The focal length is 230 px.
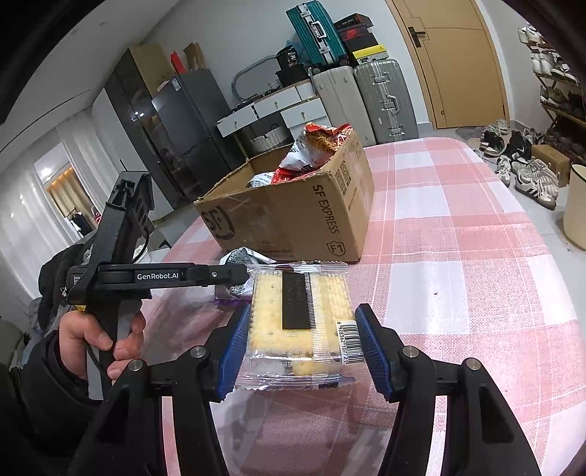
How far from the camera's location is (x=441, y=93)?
4.712 ft

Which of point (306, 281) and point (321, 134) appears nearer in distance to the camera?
point (306, 281)

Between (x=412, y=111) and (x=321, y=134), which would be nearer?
(x=321, y=134)

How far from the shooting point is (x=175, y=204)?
280.3cm

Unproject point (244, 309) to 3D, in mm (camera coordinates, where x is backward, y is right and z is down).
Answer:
(-101, -28, 26)

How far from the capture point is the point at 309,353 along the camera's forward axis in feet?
0.30

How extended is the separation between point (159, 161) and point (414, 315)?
3.17 meters

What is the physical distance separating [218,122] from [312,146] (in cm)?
202.7

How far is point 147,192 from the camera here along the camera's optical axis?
0.547 feet

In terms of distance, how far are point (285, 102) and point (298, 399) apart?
1924 mm

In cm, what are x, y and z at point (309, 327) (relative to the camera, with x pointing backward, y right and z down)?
(-10.0, 0.3, 3.4)

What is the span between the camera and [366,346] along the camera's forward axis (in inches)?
3.45

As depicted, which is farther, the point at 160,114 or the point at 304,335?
the point at 160,114

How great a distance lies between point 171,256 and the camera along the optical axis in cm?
46.8

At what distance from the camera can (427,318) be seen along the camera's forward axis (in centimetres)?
15.6

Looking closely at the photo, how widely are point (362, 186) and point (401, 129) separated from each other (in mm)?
1608

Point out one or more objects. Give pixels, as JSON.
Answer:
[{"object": "clear cracker pack", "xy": [300, 322]}]

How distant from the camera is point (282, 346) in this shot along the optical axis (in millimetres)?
94
